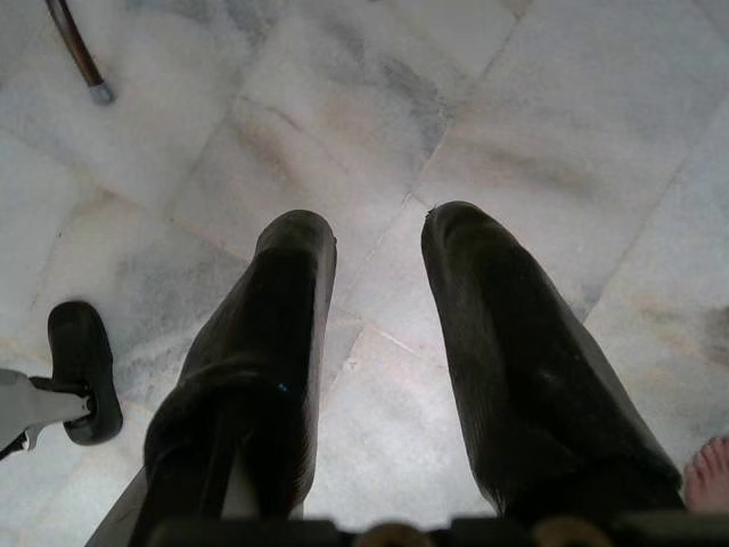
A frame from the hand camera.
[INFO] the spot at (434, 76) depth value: 68.2 cm
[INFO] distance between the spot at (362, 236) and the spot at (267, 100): 23.8 cm
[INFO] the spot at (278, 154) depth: 66.4 cm
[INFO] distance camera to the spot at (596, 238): 70.6 cm
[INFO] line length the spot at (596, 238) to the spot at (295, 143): 47.7 cm
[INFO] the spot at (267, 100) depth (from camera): 66.3 cm
